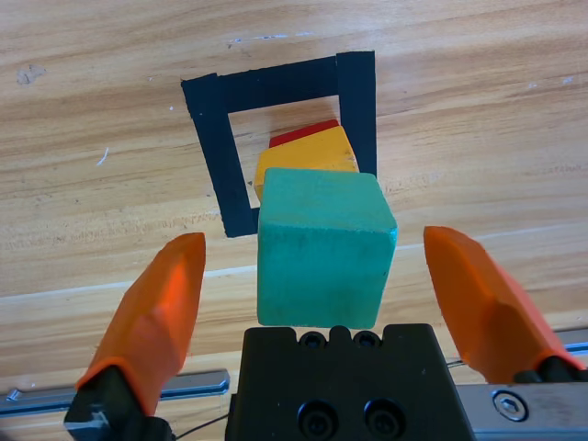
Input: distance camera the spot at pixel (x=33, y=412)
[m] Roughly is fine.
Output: Close to 0.33 m.
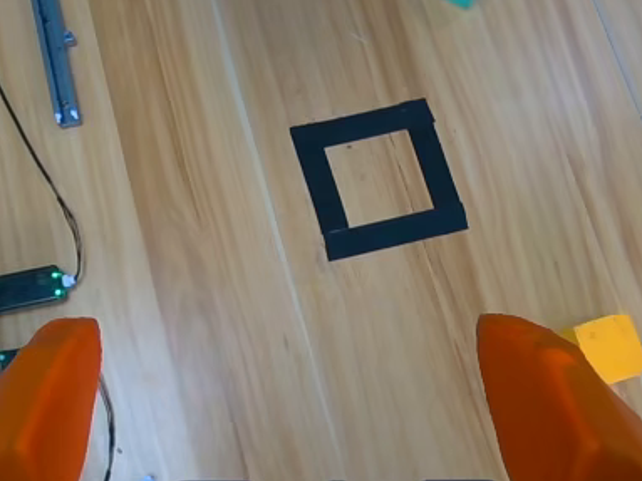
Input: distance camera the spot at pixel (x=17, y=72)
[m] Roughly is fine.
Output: Close to 0.46 m.
